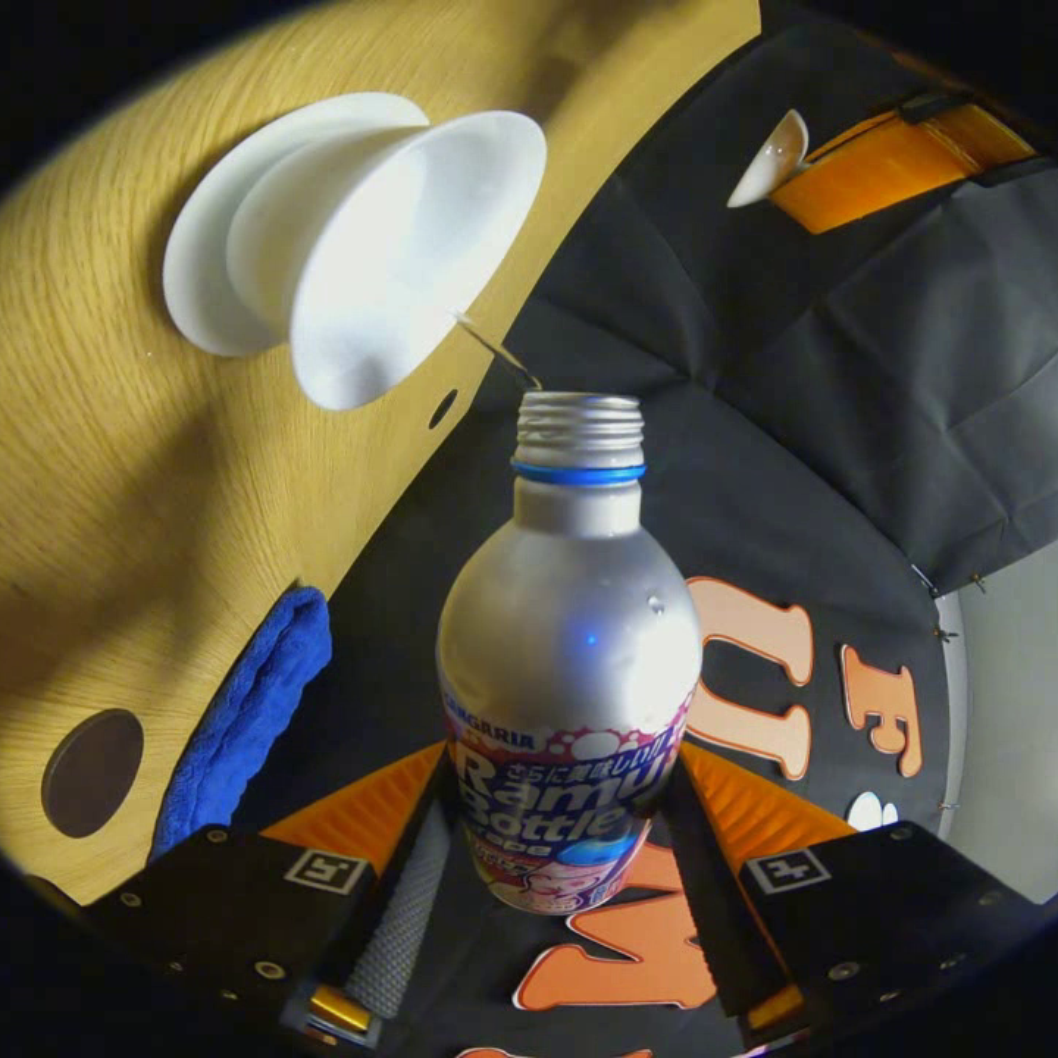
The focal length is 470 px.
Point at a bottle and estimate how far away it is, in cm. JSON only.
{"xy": [567, 659], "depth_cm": 8.4}
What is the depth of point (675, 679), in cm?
9.1
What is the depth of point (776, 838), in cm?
7.7
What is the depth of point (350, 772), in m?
0.365
